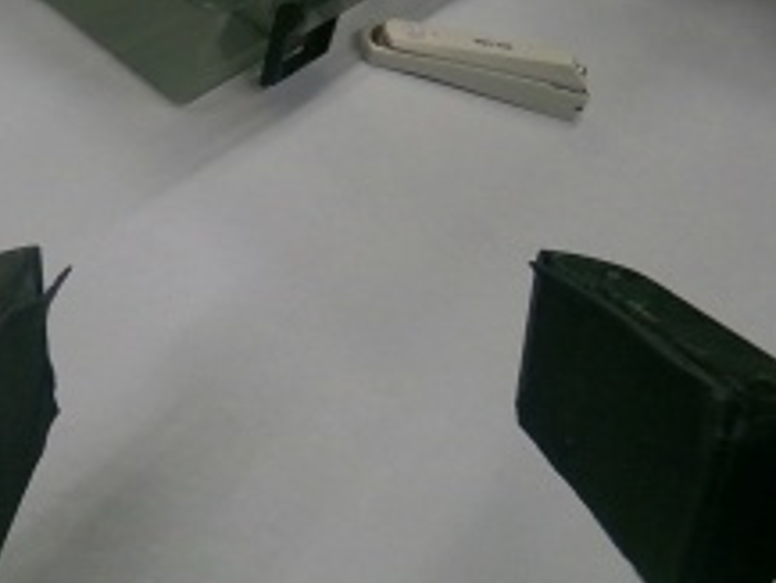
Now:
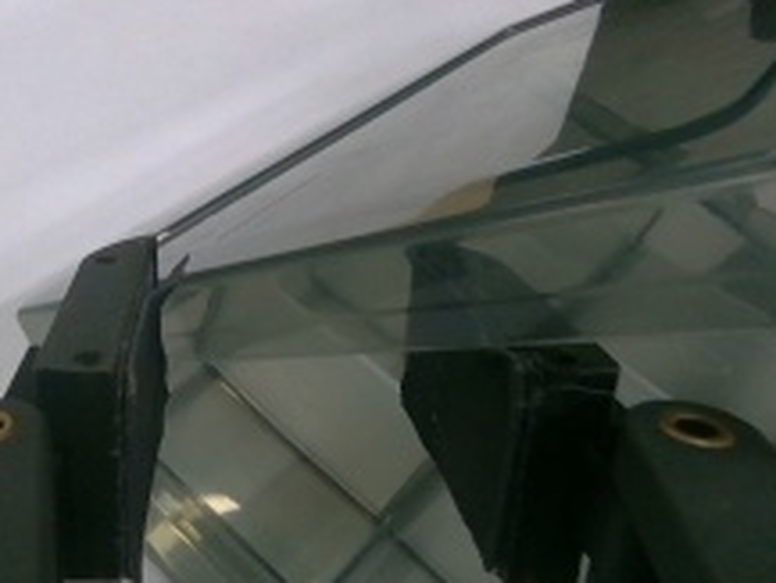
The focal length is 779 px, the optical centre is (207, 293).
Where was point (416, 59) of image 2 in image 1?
out of view
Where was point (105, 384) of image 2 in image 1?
on the gripper
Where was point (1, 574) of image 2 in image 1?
on the gripper
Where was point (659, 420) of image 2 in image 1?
on the gripper
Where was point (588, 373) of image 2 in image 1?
on the gripper
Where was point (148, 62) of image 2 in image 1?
out of view
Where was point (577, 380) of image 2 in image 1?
on the gripper
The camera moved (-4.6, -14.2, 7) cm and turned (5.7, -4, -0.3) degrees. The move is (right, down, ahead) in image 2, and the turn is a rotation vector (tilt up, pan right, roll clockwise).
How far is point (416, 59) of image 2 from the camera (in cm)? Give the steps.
In image 1: out of view, so can't triangulate
Estimated depth ≈ 32.7 cm
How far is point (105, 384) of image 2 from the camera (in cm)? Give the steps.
In image 1: it moves with the camera, so can't triangulate
Estimated depth ≈ 7.5 cm
